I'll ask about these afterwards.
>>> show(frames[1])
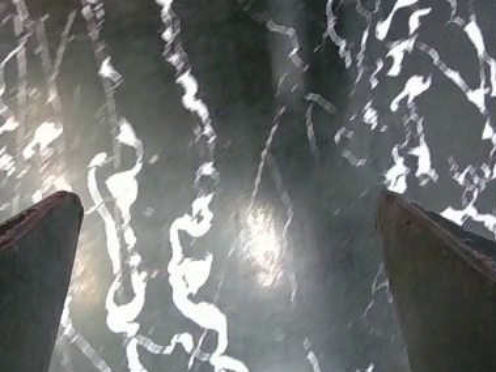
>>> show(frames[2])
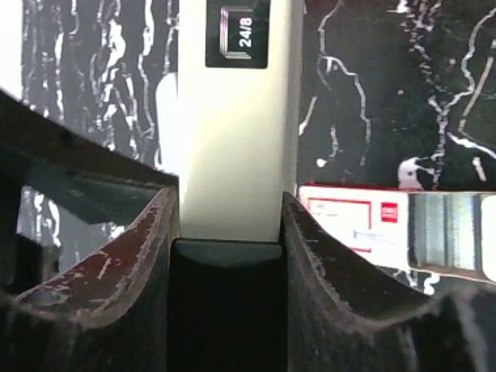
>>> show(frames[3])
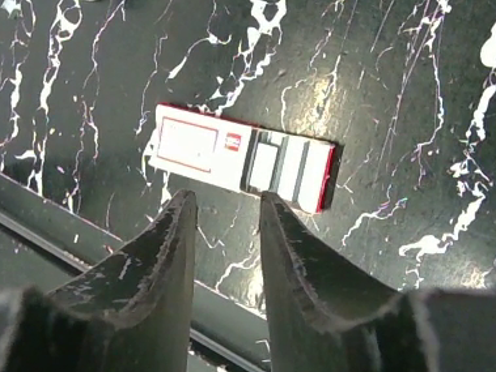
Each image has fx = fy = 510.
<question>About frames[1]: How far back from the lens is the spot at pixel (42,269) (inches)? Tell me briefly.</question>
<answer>Close to 4.7 inches.</answer>
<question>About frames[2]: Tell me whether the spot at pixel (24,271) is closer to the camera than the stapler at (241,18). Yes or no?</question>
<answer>no</answer>
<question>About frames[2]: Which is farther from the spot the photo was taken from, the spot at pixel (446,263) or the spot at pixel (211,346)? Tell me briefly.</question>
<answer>Looks like the spot at pixel (446,263).</answer>
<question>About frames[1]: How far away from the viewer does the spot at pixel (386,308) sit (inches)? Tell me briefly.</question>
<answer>I'd say 11.9 inches.</answer>
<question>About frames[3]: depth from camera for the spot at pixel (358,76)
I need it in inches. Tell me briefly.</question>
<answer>Maybe 10.6 inches.</answer>
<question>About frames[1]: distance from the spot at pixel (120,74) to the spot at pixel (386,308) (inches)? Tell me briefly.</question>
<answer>7.7 inches</answer>
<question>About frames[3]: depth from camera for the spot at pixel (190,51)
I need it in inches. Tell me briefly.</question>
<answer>I'd say 12.4 inches.</answer>
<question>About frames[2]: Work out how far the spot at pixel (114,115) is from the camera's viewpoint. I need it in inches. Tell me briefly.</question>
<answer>About 18.4 inches.</answer>
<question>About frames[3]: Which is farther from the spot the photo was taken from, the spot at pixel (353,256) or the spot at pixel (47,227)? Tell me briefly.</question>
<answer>It would be the spot at pixel (47,227).</answer>
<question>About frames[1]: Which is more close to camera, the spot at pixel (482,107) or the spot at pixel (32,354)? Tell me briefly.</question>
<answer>Should be the spot at pixel (32,354).</answer>
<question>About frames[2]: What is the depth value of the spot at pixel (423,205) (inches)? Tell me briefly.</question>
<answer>The camera is 10.1 inches from the spot at pixel (423,205).</answer>
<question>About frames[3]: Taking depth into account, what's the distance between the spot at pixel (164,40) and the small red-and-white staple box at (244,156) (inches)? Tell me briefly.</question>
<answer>The distance is about 3.8 inches.</answer>
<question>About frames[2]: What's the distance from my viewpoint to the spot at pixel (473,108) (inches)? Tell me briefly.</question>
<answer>Its depth is about 9.3 inches.</answer>
